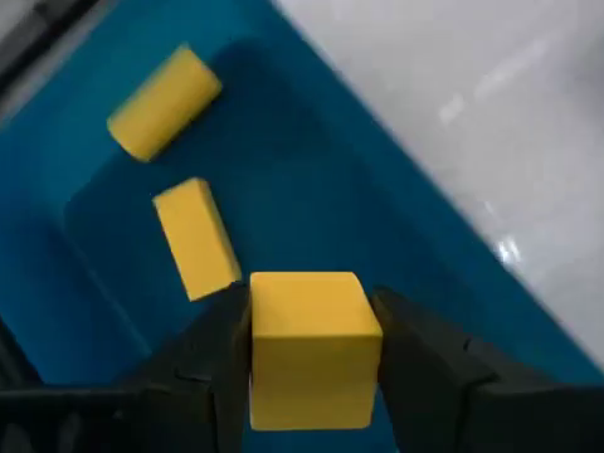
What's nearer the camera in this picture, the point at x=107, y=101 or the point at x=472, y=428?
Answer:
The point at x=472, y=428.
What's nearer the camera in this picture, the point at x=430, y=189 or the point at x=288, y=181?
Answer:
The point at x=430, y=189.
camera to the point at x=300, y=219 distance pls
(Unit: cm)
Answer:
24.1 cm.
